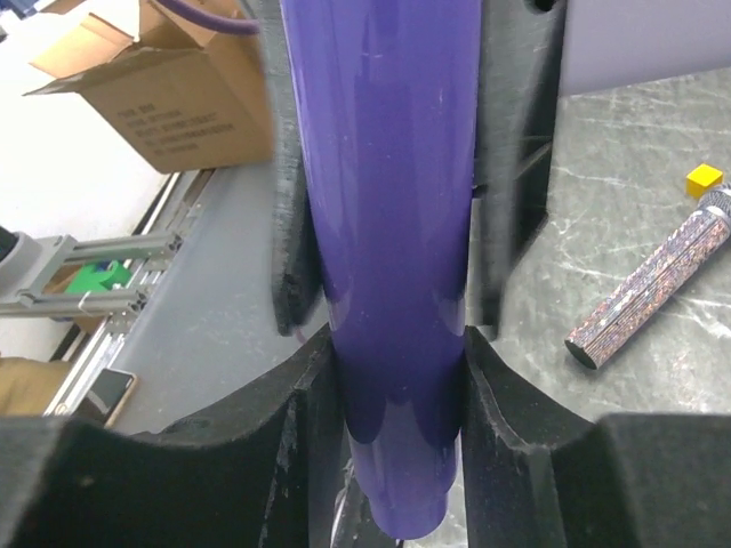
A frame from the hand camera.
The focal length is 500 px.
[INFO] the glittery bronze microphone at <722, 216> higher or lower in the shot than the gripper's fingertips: Higher.
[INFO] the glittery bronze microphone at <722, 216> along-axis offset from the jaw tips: 0.256 meters.
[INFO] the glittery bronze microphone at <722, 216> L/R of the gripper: Right.
